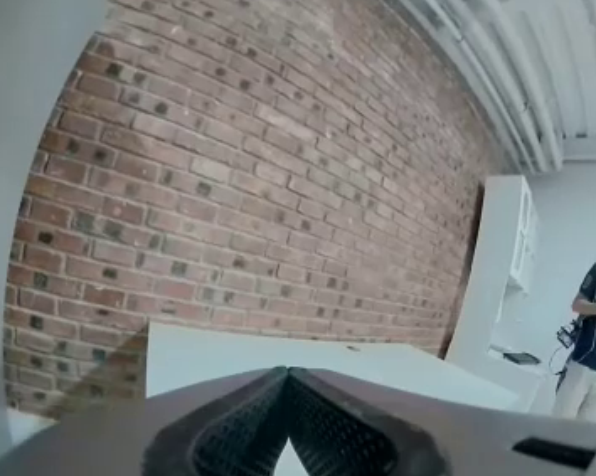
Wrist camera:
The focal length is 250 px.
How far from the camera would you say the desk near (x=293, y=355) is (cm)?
About 71.5 cm.
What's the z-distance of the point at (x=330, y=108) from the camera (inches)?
34.6 in, roughly.
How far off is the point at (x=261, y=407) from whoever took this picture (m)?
About 0.086 m from the camera.
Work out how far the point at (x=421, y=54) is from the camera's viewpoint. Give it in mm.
Close to 1175 mm.
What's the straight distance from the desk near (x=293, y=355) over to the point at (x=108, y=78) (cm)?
Straight line: 93.9 cm.
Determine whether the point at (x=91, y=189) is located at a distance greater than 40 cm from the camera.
Yep.
